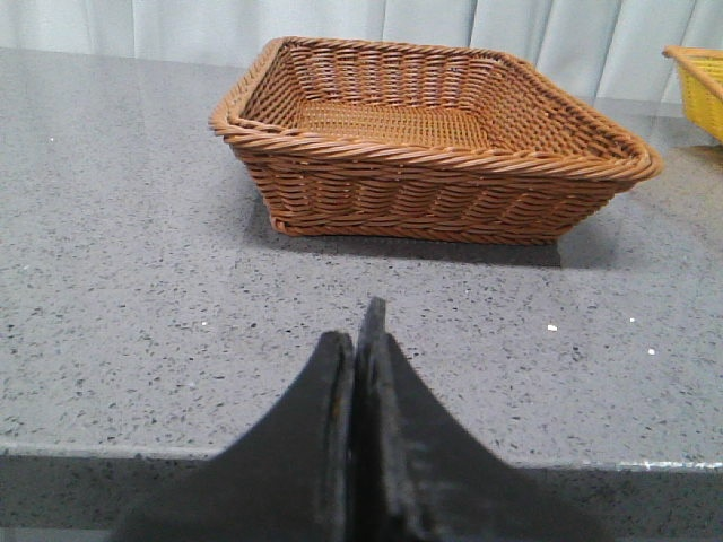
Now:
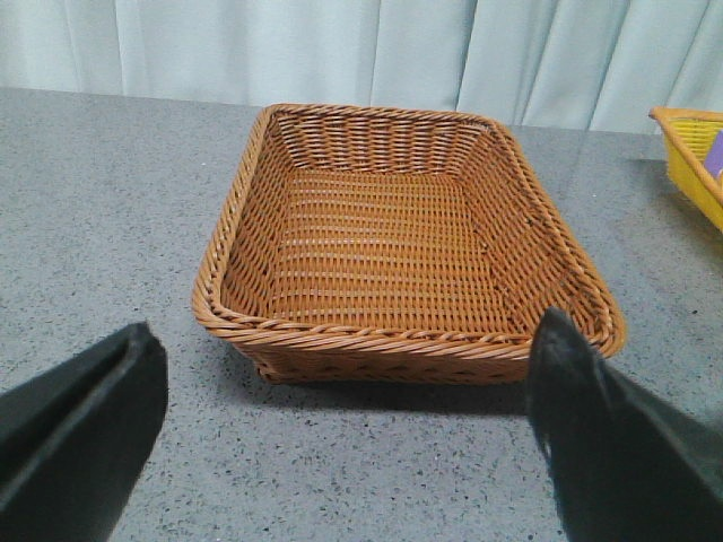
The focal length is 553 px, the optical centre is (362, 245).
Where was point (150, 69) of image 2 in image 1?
[162, 31]
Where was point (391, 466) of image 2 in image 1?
[419, 295]
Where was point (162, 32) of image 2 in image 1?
out of view
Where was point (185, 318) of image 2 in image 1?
[198, 191]
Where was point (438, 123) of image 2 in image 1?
[450, 58]
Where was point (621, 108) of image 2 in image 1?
[628, 75]
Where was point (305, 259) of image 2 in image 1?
hidden
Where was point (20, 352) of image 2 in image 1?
[25, 206]
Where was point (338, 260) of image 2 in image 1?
hidden
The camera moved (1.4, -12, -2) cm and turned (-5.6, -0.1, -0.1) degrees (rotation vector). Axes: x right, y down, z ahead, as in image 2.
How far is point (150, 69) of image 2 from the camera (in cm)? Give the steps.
Same point in image 1: (162, 31)
Lens distortion: small
Corrected for the turn = (162, 31) rotated by (5.6, 0.1, 0.1) degrees = (155, -34)
Parallax in y = -34 - 69 = -103 px
Pixels from centre = -34 - 245 = -279 px
Depth = (focal length × move down - pixels from centre × move ahead) / parallax = (553 × (-12) - (-279) × (-2)) / (-103) = (-6636 - 558) / (-103) = -7194 / (-103) = 69.8 cm
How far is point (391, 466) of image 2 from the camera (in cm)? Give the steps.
Same point in image 1: (419, 295)
Lens distortion: small
Corrected for the turn = (419, 295) rotated by (5.6, 0.1, 0.1) degrees = (420, 241)
Parallax in y = 241 - 466 = -225 px
Pixels from centre = 241 - 245 = -4 px
Depth = (focal length × move down - pixels from centre × move ahead) / parallax = (553 × (-12) - (-4) × (-2)) / (-225) = (-6636 - 8) / (-225) = -6644 / (-225) = 29.5 cm
